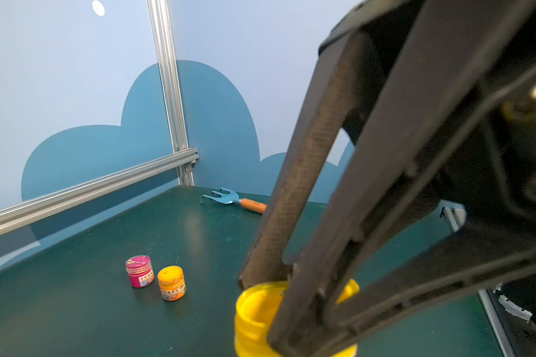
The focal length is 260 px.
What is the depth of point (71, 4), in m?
0.464
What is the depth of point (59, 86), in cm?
47.1
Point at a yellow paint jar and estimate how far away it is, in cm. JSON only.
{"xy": [172, 285], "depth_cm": 34.0}
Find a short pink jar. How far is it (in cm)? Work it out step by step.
Position in the image: (138, 268)
Opposite edges: (135, 256), (143, 286)
Apparent span = sqrt((143 - 135)^2 + (286 - 256)^2) = 31 px
Real span ≈ 4.2 cm
Distance = focal length * real span / apparent span = 260 * 4.2 / 31 = 35.2 cm
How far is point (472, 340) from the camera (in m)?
0.293
